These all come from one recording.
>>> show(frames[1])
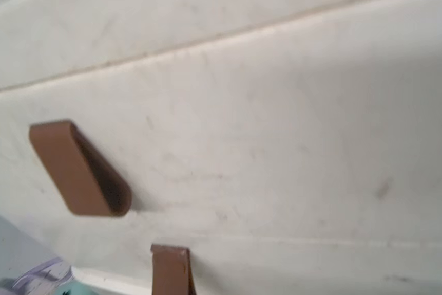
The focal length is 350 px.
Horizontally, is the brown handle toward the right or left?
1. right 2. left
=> 2
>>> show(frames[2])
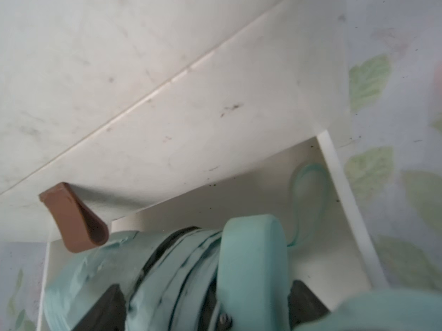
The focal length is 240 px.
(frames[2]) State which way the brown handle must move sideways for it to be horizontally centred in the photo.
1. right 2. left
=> 1
